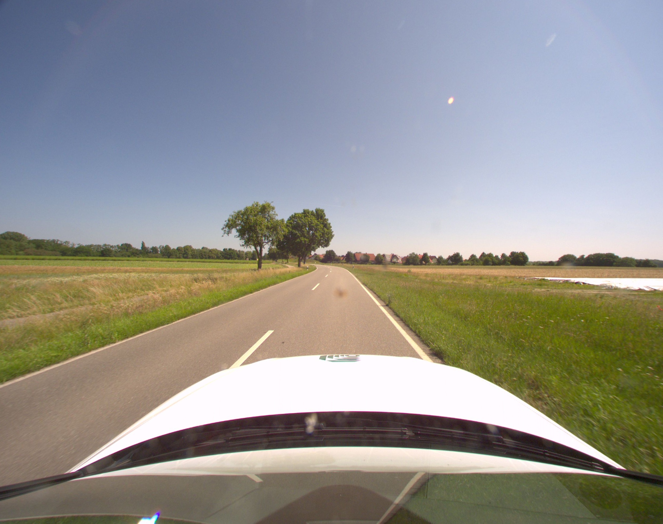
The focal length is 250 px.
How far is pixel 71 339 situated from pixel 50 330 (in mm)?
1606

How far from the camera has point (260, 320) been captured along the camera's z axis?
21.5 ft

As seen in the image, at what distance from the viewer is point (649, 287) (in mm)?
23387

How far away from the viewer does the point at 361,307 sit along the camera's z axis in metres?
8.27

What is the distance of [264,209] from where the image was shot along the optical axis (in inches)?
1017

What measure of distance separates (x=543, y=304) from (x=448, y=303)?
126 inches

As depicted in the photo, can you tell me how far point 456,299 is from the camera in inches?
355

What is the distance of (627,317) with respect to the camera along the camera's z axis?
5.84 metres

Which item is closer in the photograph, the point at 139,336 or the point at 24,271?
the point at 139,336

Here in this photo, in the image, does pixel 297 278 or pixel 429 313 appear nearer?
pixel 429 313

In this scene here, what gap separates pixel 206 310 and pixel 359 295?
599 centimetres

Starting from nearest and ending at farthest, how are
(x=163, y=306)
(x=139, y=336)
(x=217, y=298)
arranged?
(x=139, y=336), (x=163, y=306), (x=217, y=298)

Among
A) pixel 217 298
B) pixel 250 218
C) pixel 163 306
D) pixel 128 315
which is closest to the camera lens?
pixel 128 315

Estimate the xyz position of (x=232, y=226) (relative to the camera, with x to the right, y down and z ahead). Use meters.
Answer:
(-10.41, -3.32, 24.86)

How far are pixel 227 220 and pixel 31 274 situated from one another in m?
28.8

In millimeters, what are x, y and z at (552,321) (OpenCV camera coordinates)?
(4890, 1359, 5594)

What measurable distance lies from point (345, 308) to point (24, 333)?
7238 mm

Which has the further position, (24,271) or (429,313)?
(24,271)

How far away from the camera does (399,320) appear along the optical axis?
6.37 metres

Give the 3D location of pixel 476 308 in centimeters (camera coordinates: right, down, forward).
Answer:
(368, 123, 651)

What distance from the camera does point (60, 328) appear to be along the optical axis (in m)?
5.64

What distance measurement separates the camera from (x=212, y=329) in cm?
581

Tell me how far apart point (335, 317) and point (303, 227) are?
39.8 metres
